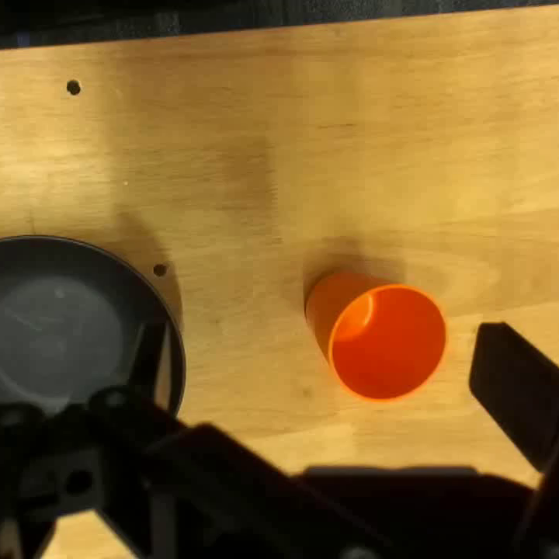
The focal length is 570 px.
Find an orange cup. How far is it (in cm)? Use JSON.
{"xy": [376, 319], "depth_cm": 42.0}
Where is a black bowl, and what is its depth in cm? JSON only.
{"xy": [24, 317], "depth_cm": 39.6}
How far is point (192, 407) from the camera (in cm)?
43.4
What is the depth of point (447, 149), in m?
0.411
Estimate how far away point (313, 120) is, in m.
0.392
